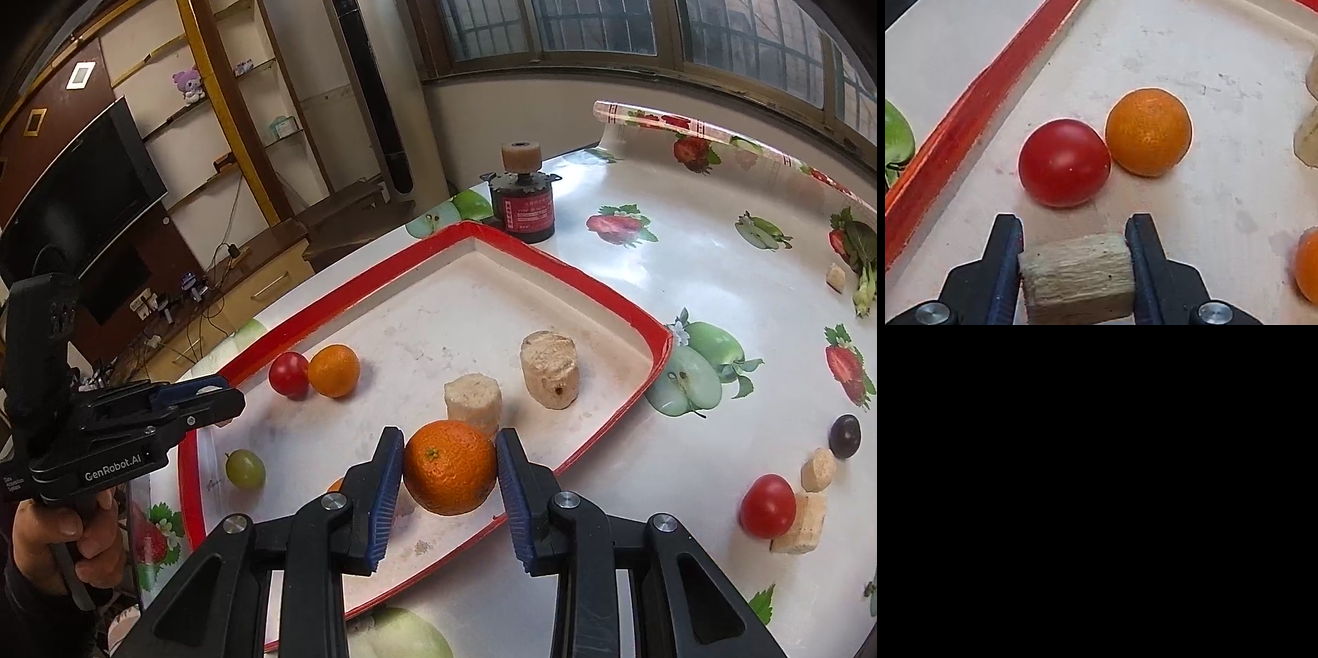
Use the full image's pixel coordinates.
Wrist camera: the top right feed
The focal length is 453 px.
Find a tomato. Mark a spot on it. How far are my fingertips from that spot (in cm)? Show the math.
Where the fingertips would meet: pixel (1071, 229), depth ≈ 13.1 cm
Tomato: pixel (1064, 162), depth ≈ 15.6 cm
Ahead = object depth - fingertip depth = 15.6 - 13.1 = 2.5 cm
Right of the fingertips ≈ -0.2 cm
Down from the fingertips ≈ -1.7 cm
Total distance = sqrt(ahead^2 + right^2 + down^2) = sqrt(2.5^2 + (-0.2)^2 + (-1.7)^2) = 3.0 cm
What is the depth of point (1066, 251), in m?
0.106
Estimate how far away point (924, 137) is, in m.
0.177
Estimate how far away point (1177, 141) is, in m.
0.173
